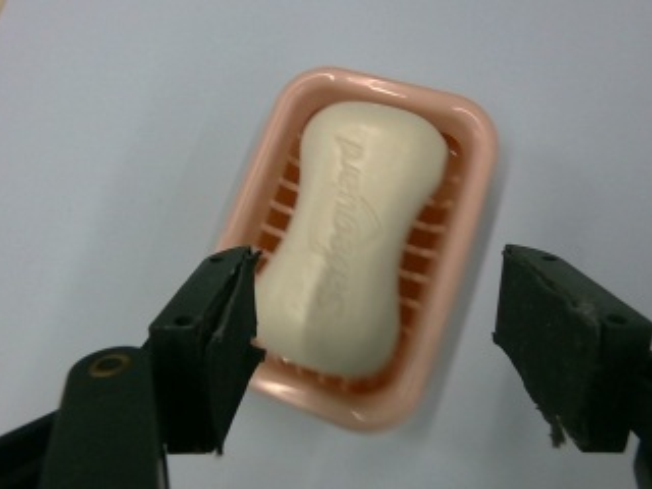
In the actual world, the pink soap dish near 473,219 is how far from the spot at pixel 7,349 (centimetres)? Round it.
22cm
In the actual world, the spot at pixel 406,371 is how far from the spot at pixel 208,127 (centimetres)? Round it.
15cm
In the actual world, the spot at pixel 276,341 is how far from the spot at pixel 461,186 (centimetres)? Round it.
9cm
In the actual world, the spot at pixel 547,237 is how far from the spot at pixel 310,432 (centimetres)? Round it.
12cm
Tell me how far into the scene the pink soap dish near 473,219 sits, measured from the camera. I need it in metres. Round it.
0.16m
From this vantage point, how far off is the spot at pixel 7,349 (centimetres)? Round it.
21cm
